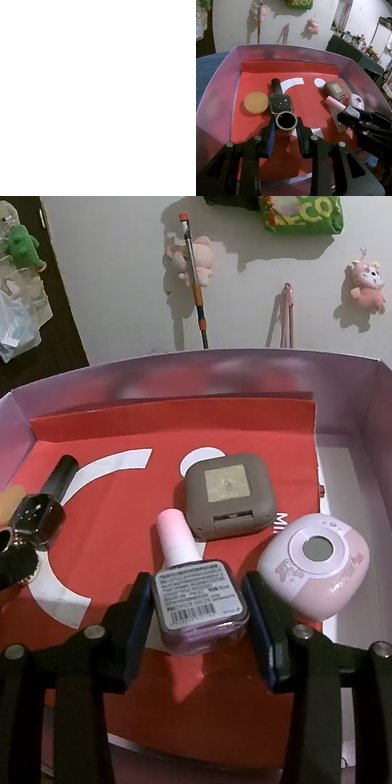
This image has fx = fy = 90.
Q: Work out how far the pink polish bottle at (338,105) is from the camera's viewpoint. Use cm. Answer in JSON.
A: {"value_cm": 15.7}
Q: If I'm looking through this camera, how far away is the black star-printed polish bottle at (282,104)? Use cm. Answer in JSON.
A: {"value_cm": 13.1}
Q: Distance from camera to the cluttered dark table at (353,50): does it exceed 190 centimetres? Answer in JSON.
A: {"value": false}
